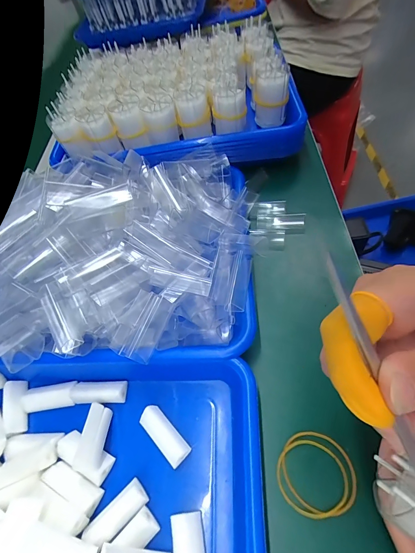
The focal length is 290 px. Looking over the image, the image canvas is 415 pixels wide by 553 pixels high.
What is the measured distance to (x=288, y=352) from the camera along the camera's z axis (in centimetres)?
26.0

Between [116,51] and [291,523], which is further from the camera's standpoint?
[116,51]

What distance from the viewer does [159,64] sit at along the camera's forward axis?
413 mm

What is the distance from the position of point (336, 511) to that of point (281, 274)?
19.5 cm

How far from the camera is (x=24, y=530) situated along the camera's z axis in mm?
182

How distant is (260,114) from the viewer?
37.9 cm

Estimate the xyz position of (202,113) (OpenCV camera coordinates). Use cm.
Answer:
(-0.6, -20.5, 36.3)

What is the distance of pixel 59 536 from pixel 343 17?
46.78 inches

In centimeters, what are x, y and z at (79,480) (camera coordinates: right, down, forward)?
(-9.5, 15.3, 21.7)

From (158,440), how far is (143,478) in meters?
0.03

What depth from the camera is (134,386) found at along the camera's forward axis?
260mm

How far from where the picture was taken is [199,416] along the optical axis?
0.24 metres

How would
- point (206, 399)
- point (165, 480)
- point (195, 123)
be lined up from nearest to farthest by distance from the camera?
point (165, 480) → point (206, 399) → point (195, 123)

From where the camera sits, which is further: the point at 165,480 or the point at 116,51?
the point at 116,51

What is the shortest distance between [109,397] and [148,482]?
0.07 meters

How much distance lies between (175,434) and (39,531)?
0.324 ft

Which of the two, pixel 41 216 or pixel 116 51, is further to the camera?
pixel 116 51

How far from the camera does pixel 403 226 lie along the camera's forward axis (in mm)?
562

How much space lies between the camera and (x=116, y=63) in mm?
430

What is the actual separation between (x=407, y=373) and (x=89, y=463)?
22.7 cm

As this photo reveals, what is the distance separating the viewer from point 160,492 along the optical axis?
0.21 m

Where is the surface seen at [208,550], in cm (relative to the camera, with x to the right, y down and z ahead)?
(0.1, 17.8, 18.8)

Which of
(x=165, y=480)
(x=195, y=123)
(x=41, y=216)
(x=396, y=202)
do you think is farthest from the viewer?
(x=396, y=202)
